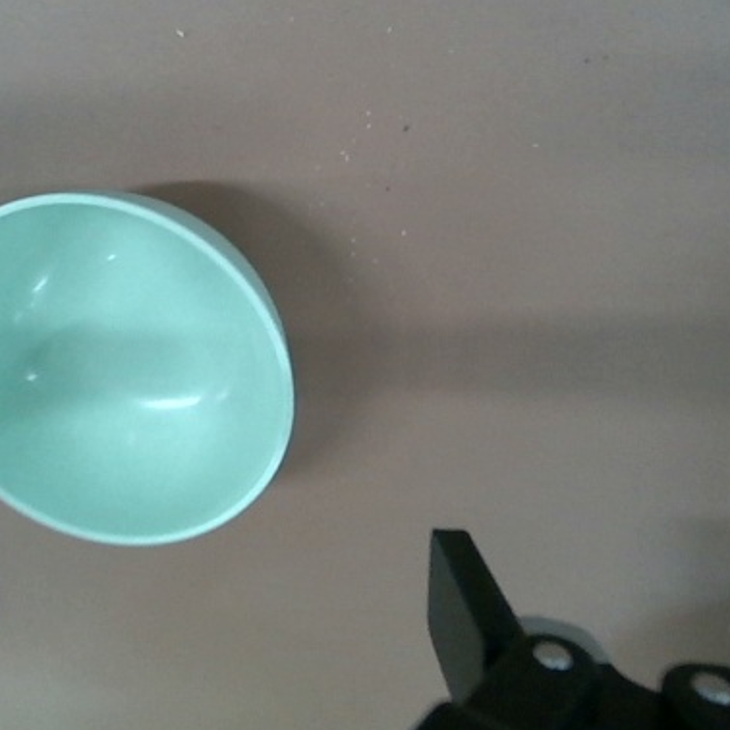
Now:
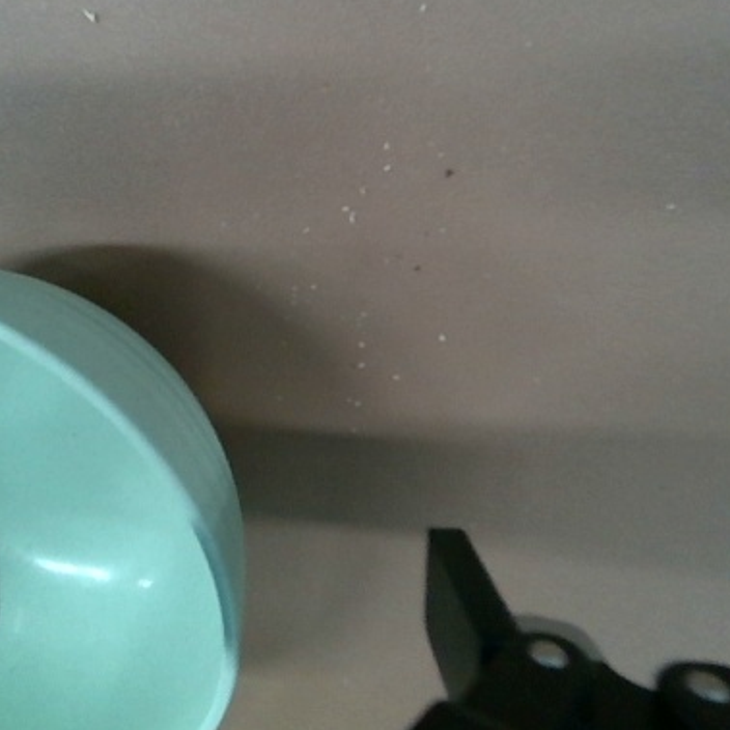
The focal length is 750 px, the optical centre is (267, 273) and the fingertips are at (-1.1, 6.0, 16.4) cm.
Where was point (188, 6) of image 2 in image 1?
[244, 28]
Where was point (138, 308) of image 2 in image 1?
[214, 218]
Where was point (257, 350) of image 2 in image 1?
[287, 246]
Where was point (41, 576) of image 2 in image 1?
[145, 405]
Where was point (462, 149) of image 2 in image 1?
[413, 114]
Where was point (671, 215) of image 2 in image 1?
[536, 151]
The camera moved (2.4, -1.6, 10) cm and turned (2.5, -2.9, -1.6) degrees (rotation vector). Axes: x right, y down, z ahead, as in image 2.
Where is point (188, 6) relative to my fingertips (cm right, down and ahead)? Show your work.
Match in image 1: (244, 28)
Lens distortion: small
Without the rotation = (244, 28) rotated by (-2.5, 2.9, 1.6) degrees = (288, 64)
Parallax in x = 288 - 188 = 100 px
Pixels from centre = 288 - 267 = 21 px
Depth = (focal length · move right - pixels from centre · move ahead) / parallax = (750 · 2.4 - 21 · 10) / 100 = (1800 - 210) / 100 = 1590 / 100 = 15.9 cm
Right of the camera = (x - centre x) · depth / focal length = (188 - 267) · 15.9 / 750 = -1.7 cm
Down from the camera = (y - centre y) · depth / focal length = (6 - 273) · 15.9 / 750 = -5.7 cm
Offset = (right, down, depth) - fingertips = (-1.7, -5.7, 15.9) - (-1.1, 6.0, 16.4) = (-0.6, -11.7, -0.5) cm
Between the fingers? no
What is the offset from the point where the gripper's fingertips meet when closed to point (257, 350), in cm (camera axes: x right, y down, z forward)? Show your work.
Match in image 1: (287, 246)
Lens distortion: small
Without the rotation = (287, 246) rotated by (-2.5, 2.9, 1.6) degrees = (325, 280)
Parallax in y = 280 - 350 = -70 px
Pixels from centre = 280 - 273 = 7 px
Depth = (focal length · move down - pixels from centre · move ahead) / parallax = (750 · (-1.6) - 7 · 10) / (-70) = (-1200 - 70) / (-70) = -1270 / (-70) = 18.1 cm
Right of the camera = (x - centre x) · depth / focal length = (257 - 267) · 18.1 / 750 = -0.2 cm
Down from the camera = (y - centre y) · depth / focal length = (350 - 273) · 18.1 / 750 = 1.9 cm
Offset = (right, down, depth) - fingertips = (-0.2, 1.9, 18.1) - (-1.1, 6.0, 16.4) = (0.9, -4.1, 1.7) cm
Between the fingers? no
